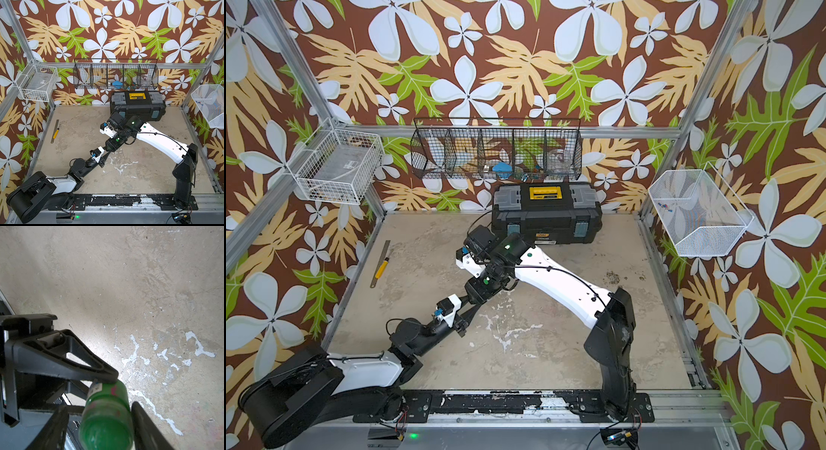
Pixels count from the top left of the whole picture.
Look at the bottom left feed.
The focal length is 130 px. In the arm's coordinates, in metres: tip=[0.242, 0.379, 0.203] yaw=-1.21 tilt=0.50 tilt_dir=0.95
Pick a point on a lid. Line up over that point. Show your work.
Lid: pixel (106, 429)
Where the gripper would land: (99, 409)
Offset right in the image ~ 0.010 m
Offset up in the image ~ 0.002 m
Image right, in the arm's axes = (cos(yaw), sin(yaw)) = (cos(-1.21), sin(-1.21)) = (0.353, -0.936)
Image up, in the arm's axes = (-sin(yaw), cos(yaw)) = (0.936, 0.353)
Move = offset right * image right + offset up * image up = 0.010 * (0.353, -0.936) + 0.002 * (0.936, 0.353) = (0.005, -0.009) m
Target = tip + move = (0.242, 0.379) + (0.005, -0.009) = (0.247, 0.370) m
Length of the move = sqrt(0.005**2 + (-0.009)**2) = 0.010 m
Already lined up (within 0.02 m)? 0.010 < 0.02, so yes
